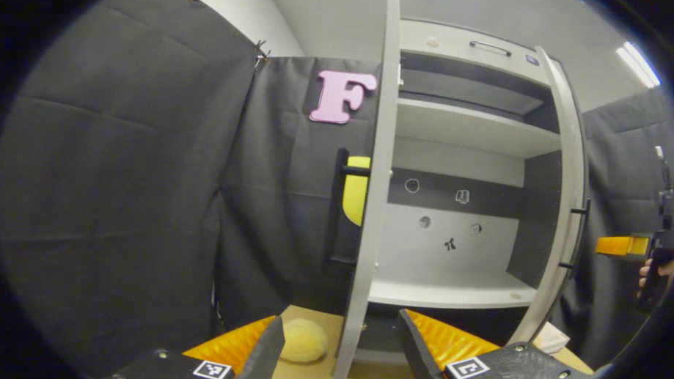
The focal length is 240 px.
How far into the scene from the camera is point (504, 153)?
0.621 meters

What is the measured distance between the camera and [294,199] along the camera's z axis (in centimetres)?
99.9

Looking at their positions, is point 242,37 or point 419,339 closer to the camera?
point 419,339

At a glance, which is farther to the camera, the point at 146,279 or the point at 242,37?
the point at 242,37

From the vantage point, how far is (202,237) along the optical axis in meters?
0.873

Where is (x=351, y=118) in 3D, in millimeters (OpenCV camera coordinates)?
(67, -368, 1022)

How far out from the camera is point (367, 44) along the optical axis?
210.4 centimetres

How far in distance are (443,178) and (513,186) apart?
0.263 m

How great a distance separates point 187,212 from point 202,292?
426 millimetres

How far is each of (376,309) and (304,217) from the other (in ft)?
1.715

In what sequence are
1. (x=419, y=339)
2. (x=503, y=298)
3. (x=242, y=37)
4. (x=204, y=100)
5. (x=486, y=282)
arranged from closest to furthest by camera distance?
(x=419, y=339) → (x=503, y=298) → (x=486, y=282) → (x=204, y=100) → (x=242, y=37)

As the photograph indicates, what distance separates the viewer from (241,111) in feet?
3.365

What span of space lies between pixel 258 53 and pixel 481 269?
1571 mm

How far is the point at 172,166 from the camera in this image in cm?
70.4

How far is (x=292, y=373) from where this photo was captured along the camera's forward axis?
56.9cm

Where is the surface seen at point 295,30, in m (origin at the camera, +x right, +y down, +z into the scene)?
(-0.436, -1.956, 1.949)

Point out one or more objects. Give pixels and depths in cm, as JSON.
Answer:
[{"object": "cabinet shelves", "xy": [451, 291], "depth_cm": 48.1}]

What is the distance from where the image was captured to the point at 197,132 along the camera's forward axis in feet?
2.629
